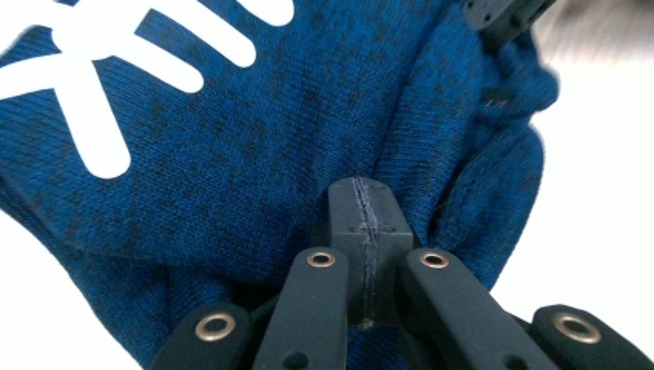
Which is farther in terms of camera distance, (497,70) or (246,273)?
(497,70)

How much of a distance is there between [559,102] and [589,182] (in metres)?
0.044

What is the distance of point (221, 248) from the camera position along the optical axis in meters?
0.106

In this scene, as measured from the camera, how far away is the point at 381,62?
150 millimetres

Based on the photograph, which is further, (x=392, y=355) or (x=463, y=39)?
(x=463, y=39)

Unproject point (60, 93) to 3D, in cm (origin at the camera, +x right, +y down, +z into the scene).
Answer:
(-7.9, -2.7, 9.9)

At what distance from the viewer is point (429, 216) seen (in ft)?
0.403

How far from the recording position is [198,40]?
13.4cm

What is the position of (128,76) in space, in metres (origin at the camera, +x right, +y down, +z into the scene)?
(-0.067, -0.037, 0.112)

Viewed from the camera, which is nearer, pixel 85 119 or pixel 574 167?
pixel 85 119

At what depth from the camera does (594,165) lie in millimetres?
151

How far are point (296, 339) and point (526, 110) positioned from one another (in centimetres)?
14.3

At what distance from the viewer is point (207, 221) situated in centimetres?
10.7

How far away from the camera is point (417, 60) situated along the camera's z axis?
0.151 metres

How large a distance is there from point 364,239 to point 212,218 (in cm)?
5.3

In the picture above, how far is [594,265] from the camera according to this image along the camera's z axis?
0.132 meters

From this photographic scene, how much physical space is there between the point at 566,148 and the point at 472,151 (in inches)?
1.97

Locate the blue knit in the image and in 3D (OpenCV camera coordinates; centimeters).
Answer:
(232, 154), at (-3.5, -1.1, 12.3)
